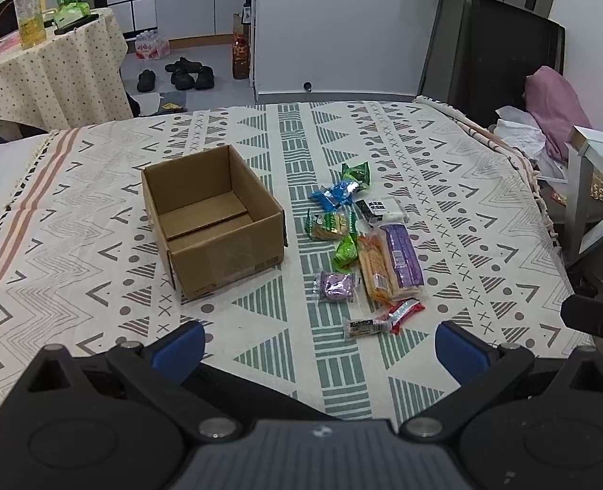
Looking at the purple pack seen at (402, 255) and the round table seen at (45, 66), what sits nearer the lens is the purple pack.
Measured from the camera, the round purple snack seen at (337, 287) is 46 cm away.
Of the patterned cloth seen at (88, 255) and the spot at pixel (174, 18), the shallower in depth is the patterned cloth seen at (88, 255).
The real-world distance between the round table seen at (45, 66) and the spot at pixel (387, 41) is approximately 156 cm.
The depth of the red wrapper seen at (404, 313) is 44 cm.
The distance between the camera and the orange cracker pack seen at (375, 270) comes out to 46 cm.
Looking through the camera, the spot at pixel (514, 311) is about 45 cm away.
